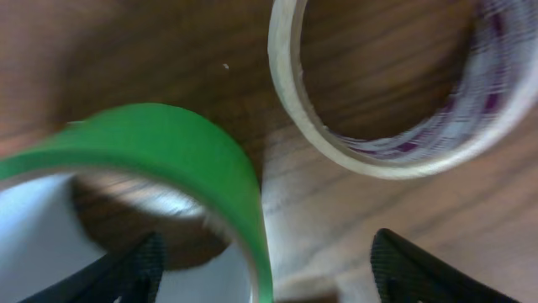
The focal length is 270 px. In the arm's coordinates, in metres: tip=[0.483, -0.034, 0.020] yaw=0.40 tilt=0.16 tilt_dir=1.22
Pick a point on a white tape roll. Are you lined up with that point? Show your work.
White tape roll: at (492, 99)
Where the gripper would land: (266, 250)
Offset right in the image ~ 0.081 m
Offset up in the image ~ 0.050 m
Image right, in the arm's axes = (cos(yaw), sin(yaw)) = (cos(0.40), sin(0.40)) = (0.921, 0.389)
Image up, in the arm's axes = (-sin(yaw), cos(yaw)) = (-0.389, 0.921)
Move = offset right * image right + offset up * image up = 0.081 * (0.921, 0.389) + 0.050 * (-0.389, 0.921) = (0.055, 0.078) m
Target = tip + move = (0.483, -0.034) + (0.055, 0.078) = (0.538, 0.044) m
Length of the move = sqrt(0.055**2 + 0.078**2) = 0.095 m
Lined up (within 0.02 m)? 0.095 >= 0.02, so no
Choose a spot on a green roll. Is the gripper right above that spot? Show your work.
Green roll: at (154, 141)
Where the gripper would land: (266, 250)
Offset right in the image ~ -0.031 m
Offset up in the image ~ 0.043 m
Image right, in the arm's axes = (cos(yaw), sin(yaw)) = (cos(0.40), sin(0.40)) = (0.921, 0.389)
Image up, in the arm's axes = (-sin(yaw), cos(yaw)) = (-0.389, 0.921)
Move = offset right * image right + offset up * image up = -0.031 * (0.921, 0.389) + 0.043 * (-0.389, 0.921) = (-0.045, 0.028) m
Target = tip + move = (0.483, -0.034) + (-0.045, 0.028) = (0.438, -0.006) m
Length of the move = sqrt((-0.045)**2 + 0.028**2) = 0.053 m
Lined up (within 0.02 m)? 0.053 >= 0.02, so no
